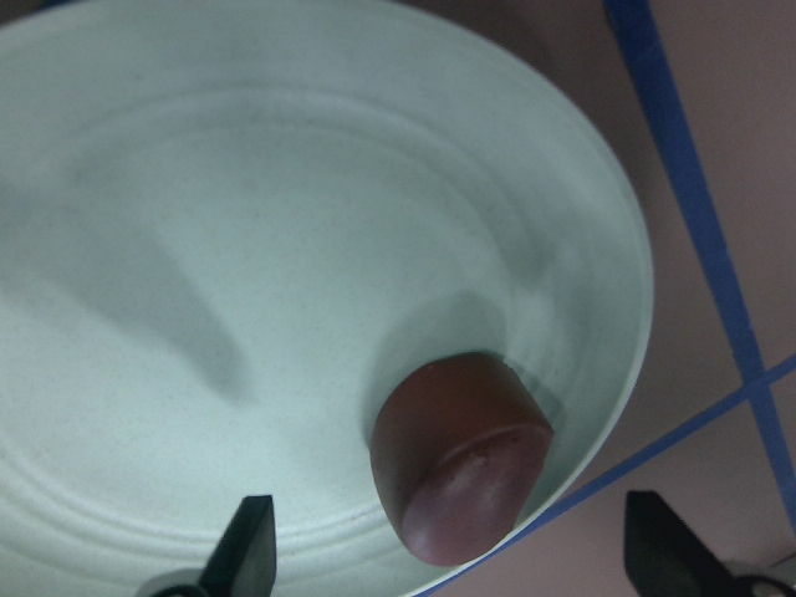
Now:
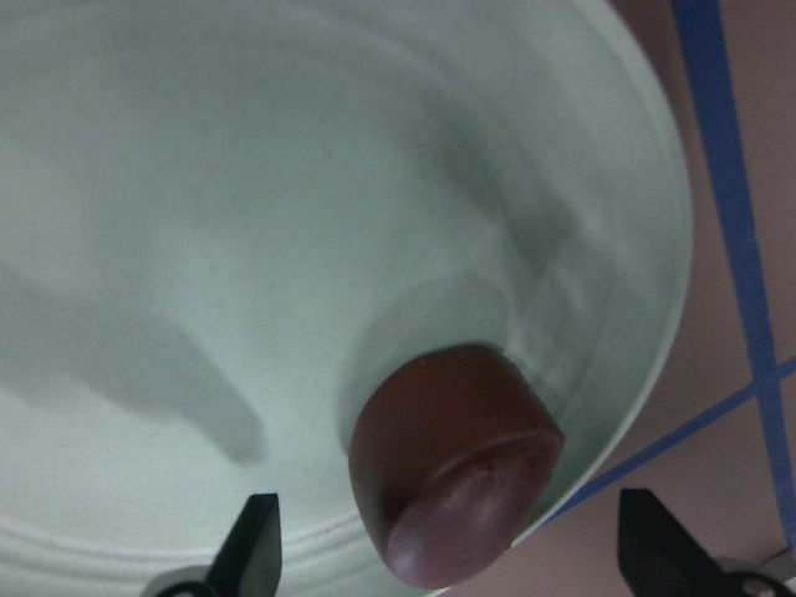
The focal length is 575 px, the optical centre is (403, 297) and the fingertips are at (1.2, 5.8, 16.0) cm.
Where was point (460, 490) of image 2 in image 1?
[462, 475]
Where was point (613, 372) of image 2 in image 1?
[599, 376]
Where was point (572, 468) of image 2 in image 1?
[568, 460]
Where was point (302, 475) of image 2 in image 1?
[330, 467]
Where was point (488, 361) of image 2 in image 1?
[487, 365]
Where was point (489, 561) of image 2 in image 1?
[494, 541]
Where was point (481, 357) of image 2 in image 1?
[481, 362]
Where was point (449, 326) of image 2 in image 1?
[454, 337]
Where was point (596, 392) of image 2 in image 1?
[585, 393]
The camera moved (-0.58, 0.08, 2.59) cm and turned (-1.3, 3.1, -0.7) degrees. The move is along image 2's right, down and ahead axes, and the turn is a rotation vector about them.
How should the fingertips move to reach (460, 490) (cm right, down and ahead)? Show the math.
In image 1: (462, 475)
Lens distortion: small
Corrected for the turn = (462, 475) rotated by (1.3, -3.1, 0.7) degrees = (428, 461)
Parallax in x = 428 − 460 = -32 px
Pixels from centre = 428 − 403 = 25 px
Depth = (focal length × move right − pixels from centre × move ahead) ÷ parallax = (575 × (-0.58) − 25 × 2.59) ÷ (-32) = (-333.5 − 64.75) ÷ (-32) = -398.25 ÷ (-32) = 12.4 cm
Right of the camera = (x − centre x) × depth ÷ focal length = (460 − 403) × 12.4 ÷ 575 = 1.2 cm
Down from the camera = (y − centre y) × depth ÷ focal length = (490 − 297) × 12.4 ÷ 575 = 4.2 cm
From the fingertips = (right, down, depth) − fingertips = (1.2, 4.2, 12.4) − (1.2, 5.8, 16.0) = (0.0, -1.6, -3.6) cm
Would the fingertips close on that exact spot? no
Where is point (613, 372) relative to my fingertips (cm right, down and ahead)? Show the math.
In image 1: (599, 376)
Lens distortion: small
Corrected for the turn = (599, 376) rotated by (1.3, -3.1, 0.7) degrees = (563, 364)
Parallax in x = 563 − 613 = -50 px
Pixels from centre = 563 − 403 = 160 px
Depth = (focal length × move right − pixels from centre × move ahead) ÷ parallax = (575 × (-0.58) − 160 × 2.59) ÷ (-50) = (-333.5 − 414.4) ÷ (-50) = -747.9 ÷ (-50) = 15.0 cm
Right of the camera = (x − centre x) × depth ÷ focal length = (613 − 403) × 15.0 ÷ 575 = 5.5 cm
Down from the camera = (y − centre y) × depth ÷ focal length = (372 − 297) × 15.0 ÷ 575 = 2.0 cm
From the fingertips = (right, down, depth) − fingertips = (5.5, 2.0, 15.0) − (1.2, 5.8, 16.0) = (4.3, -3.8, -1.0) cm
Would the fingertips close on that exact spot? no
